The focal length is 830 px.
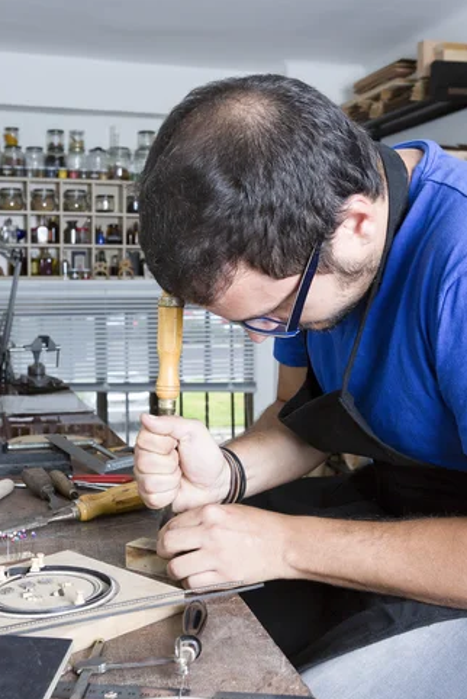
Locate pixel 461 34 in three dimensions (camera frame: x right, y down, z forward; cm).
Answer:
(147, -203, 533)

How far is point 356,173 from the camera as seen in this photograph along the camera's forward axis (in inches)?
44.1

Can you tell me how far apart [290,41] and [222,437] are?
11.5ft

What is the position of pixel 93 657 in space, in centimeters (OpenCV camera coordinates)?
(-15, 34, 91)

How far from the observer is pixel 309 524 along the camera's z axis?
4.00ft

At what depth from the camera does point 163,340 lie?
1.25 m

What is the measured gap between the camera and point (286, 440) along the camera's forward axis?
5.60ft

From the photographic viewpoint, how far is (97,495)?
1.48 metres

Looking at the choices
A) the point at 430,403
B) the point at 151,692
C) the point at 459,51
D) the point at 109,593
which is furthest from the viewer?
the point at 459,51

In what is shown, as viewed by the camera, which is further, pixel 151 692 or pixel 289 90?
pixel 289 90

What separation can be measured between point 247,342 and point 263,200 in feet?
20.3

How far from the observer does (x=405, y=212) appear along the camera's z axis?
1.30 m

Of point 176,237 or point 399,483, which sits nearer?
point 176,237

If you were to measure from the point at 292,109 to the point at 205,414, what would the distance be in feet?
22.4

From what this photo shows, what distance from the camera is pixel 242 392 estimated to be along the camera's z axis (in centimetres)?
731

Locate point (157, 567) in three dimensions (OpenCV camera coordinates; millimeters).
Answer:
(-109, 314, 1190)

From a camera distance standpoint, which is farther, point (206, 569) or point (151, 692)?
point (206, 569)

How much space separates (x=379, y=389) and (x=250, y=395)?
19.9ft

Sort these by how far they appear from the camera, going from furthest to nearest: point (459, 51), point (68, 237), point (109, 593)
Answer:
point (68, 237), point (459, 51), point (109, 593)

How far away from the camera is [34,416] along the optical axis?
9.50 feet

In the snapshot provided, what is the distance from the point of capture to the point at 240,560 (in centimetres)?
114

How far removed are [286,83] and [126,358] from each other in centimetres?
593

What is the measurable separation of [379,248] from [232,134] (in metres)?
0.36
